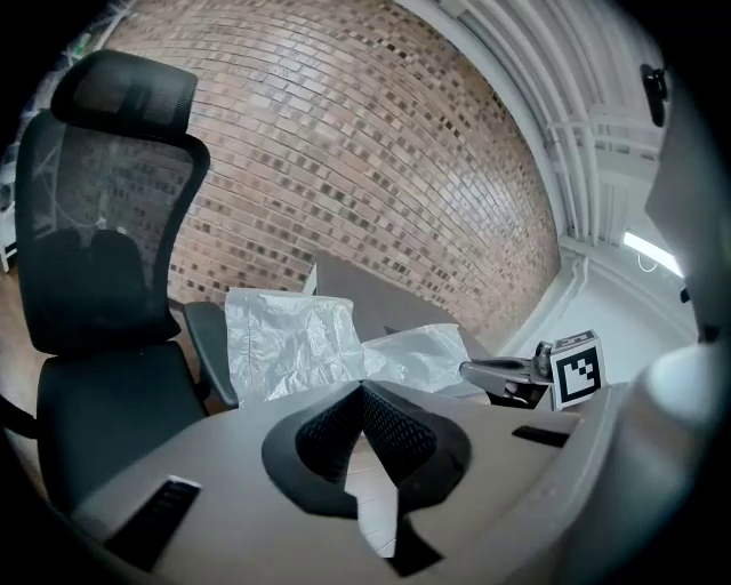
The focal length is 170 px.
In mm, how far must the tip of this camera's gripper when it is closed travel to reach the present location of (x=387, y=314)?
521

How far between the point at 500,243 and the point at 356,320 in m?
1.490

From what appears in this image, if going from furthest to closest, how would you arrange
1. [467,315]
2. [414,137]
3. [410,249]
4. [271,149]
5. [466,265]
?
[467,315] → [466,265] → [410,249] → [414,137] → [271,149]

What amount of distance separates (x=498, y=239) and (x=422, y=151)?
3.206 ft

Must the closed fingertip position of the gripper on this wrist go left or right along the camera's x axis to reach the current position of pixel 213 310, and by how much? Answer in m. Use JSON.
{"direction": "left", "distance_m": 0.311}

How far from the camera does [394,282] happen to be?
3.685ft

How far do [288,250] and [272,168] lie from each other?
0.409 metres

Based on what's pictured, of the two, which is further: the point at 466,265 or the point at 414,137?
the point at 466,265

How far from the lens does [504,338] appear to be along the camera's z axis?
2.210 m

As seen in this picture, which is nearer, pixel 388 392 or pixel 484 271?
pixel 388 392

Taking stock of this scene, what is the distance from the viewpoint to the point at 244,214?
27.30 inches

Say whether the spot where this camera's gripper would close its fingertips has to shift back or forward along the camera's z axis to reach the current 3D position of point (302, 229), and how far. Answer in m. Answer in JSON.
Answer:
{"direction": "forward", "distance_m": 0.701}

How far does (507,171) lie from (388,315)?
1.417 metres

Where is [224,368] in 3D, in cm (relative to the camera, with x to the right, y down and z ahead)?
(-21.2, 11.9, 20.2)

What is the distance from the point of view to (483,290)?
1.451 meters

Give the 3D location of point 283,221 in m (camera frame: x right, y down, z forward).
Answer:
(-0.400, -0.337, 0.767)

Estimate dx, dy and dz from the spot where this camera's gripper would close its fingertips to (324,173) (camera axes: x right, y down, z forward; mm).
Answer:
(-198, -604, 600)

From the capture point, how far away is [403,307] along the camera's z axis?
800mm

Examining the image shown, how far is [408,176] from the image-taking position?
0.812 meters

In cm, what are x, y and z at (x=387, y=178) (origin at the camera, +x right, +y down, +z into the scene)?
(11.5, -57.4, 79.5)

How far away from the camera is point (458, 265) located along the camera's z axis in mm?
1207

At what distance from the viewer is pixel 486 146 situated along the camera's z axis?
2.608 feet

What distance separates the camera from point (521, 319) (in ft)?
6.981

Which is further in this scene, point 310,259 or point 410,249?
point 410,249

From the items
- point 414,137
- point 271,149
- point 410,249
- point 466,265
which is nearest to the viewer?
point 271,149

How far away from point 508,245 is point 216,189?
211.2cm

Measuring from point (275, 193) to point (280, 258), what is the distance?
0.329m
